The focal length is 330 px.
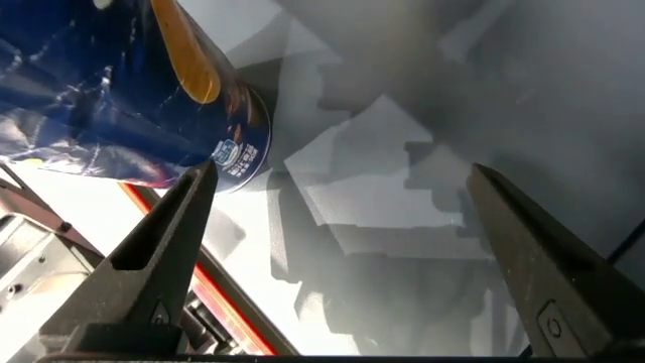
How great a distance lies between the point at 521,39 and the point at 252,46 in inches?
5.95

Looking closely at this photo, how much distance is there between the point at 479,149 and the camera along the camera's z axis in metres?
0.17

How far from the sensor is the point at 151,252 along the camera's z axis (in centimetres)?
8.4

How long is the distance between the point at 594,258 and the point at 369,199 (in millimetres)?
104

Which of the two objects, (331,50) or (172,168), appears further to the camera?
(331,50)

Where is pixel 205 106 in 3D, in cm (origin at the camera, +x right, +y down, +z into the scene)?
(-3.6, -2.4, 10.4)

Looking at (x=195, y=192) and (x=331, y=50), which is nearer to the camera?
(x=195, y=192)

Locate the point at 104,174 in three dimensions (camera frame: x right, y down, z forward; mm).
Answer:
(-63, -2, 96)

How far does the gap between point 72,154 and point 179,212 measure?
0.03m

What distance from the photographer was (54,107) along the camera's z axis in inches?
2.47

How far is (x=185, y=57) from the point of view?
0.09 metres

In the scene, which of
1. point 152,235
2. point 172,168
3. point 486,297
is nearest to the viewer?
point 152,235

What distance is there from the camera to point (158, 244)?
0.08 m

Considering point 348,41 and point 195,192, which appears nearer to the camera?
point 195,192

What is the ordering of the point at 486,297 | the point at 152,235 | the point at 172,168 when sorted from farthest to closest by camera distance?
the point at 486,297 → the point at 172,168 → the point at 152,235

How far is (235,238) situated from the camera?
179mm

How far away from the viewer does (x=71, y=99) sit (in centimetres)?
6.4

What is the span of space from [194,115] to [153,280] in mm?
50

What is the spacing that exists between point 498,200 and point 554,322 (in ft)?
0.11

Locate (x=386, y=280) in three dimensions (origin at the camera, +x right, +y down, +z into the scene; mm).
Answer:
(33, 50, 165)

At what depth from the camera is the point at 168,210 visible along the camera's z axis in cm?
9.3

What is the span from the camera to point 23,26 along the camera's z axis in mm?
49
